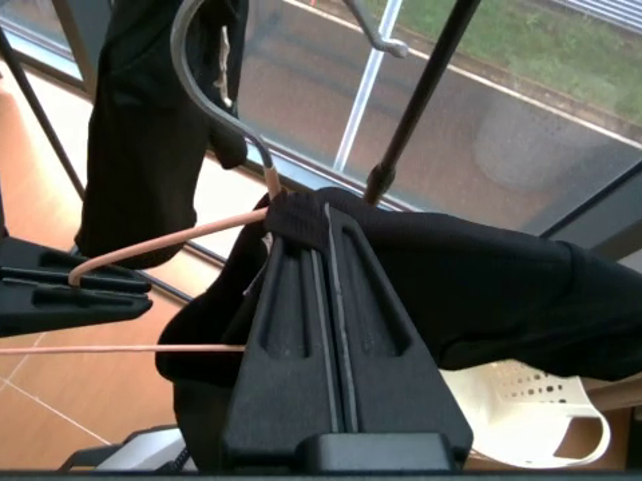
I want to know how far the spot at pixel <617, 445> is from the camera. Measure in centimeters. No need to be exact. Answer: Estimated at 136 centimeters.
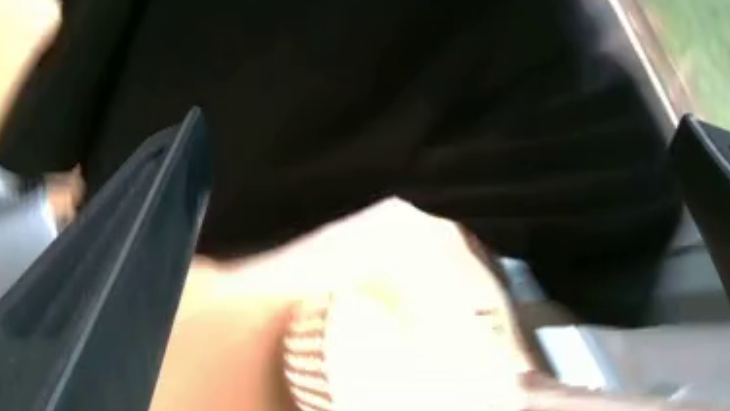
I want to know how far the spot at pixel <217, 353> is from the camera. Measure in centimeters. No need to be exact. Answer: Estimated at 128 centimeters.
